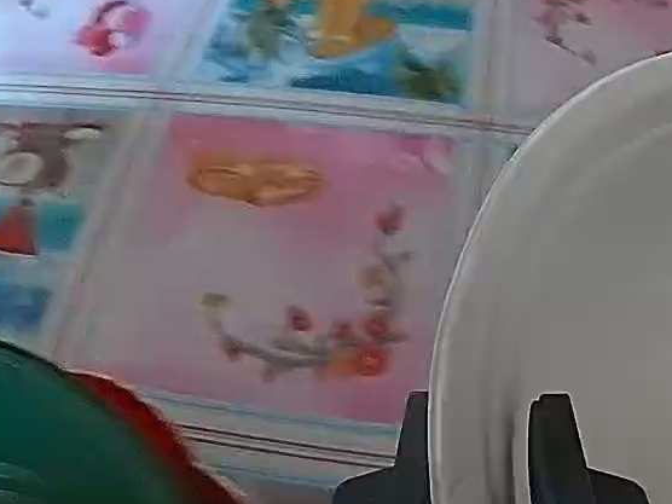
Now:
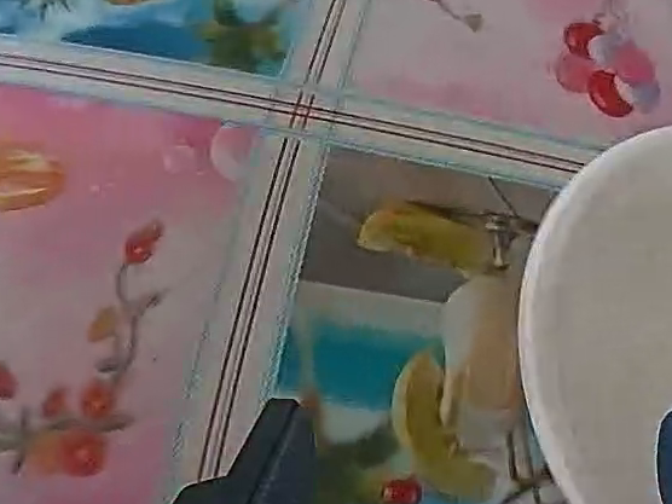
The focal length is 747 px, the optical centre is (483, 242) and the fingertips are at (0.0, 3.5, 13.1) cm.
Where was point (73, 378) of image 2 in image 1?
[354, 313]
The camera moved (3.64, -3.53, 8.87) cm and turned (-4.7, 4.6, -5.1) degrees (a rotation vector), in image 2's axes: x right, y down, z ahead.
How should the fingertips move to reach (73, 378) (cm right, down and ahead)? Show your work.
In image 1: (354, 313)
Lens distortion: too large to triangulate
Estimated depth: about 16.3 cm
Right of the camera: about -10.2 cm
Down from the camera: about 3.4 cm
Offset = (right, down, depth) - fingertips = (-10.2, 3.4, 16.3) - (0.0, 3.5, 13.1) = (-10.2, -0.1, 3.2) cm
Between the fingers? no
